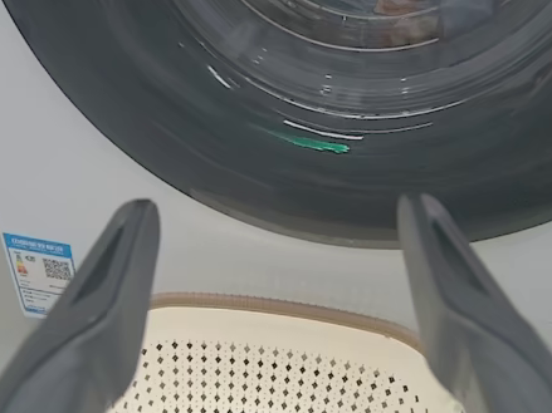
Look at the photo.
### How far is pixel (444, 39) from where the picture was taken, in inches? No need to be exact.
16

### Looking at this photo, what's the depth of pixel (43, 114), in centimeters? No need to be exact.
47

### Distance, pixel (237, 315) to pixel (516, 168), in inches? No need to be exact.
10

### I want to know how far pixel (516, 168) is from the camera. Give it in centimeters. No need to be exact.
39

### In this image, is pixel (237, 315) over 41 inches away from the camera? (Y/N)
N

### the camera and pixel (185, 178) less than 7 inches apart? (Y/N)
N

